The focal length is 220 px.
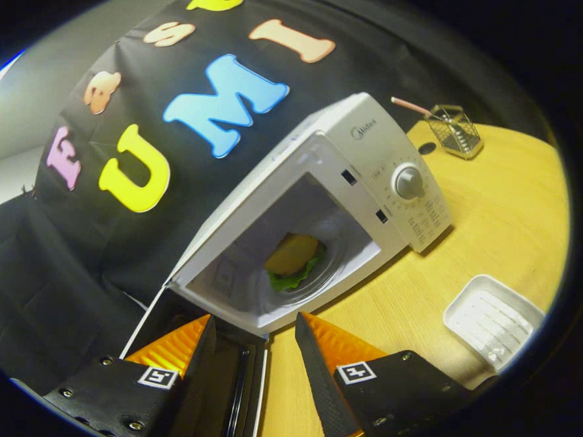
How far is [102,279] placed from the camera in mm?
732

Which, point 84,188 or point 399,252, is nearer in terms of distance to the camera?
point 399,252

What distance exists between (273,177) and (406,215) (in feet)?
0.586

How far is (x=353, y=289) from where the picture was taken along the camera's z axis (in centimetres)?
35.2

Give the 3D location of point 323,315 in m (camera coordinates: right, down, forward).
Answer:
(0.064, 0.195, 0.349)

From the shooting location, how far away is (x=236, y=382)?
0.219m

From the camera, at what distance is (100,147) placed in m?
0.583

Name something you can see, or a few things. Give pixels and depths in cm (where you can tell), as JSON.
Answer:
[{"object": "white microwave", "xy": [354, 184], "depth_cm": 24.1}, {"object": "white ridged tray", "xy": [493, 320]}, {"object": "food", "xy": [293, 260], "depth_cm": 39.0}, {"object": "dark-windowed door", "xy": [228, 377], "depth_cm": 21.7}, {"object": "wooden table", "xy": [493, 216]}, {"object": "wire-mesh holder", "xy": [457, 131]}]

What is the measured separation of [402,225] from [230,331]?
31.6cm

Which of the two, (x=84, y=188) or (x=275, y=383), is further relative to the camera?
(x=84, y=188)

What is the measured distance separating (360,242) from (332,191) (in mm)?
167

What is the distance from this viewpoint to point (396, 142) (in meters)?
0.211

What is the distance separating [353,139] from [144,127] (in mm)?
742

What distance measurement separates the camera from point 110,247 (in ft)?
2.400

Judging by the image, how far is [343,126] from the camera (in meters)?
0.204

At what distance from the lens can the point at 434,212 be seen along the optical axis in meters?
0.254

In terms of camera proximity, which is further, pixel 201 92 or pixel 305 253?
pixel 201 92

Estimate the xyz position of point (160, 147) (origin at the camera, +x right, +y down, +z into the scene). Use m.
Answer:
(-0.436, -0.295, 0.614)
